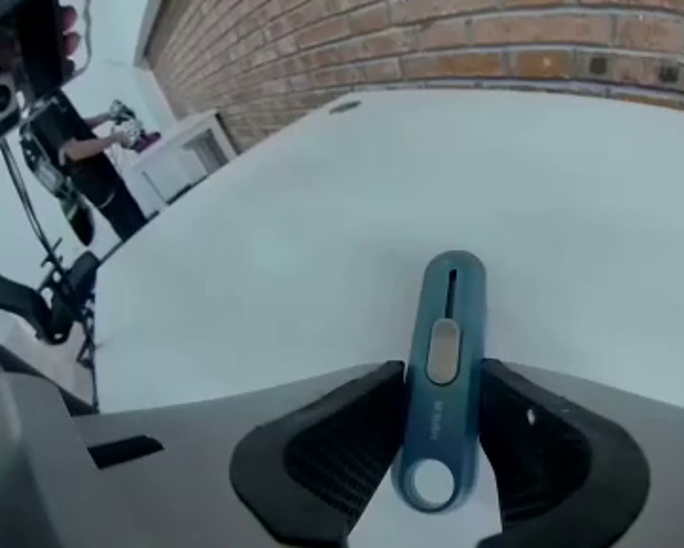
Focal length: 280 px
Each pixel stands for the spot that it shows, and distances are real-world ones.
Please estimate how far the point at (x=412, y=38) lies from the point at (x=326, y=340).
56.7 centimeters
What's the depth to the point at (x=326, y=340)?
17.4 centimeters
The point at (x=199, y=162) or the table seen at (x=654, y=219), farther from camera?
the point at (x=199, y=162)
quick q: the point at (x=432, y=410) under 4.1 centimeters from the cam? (yes/no)
no
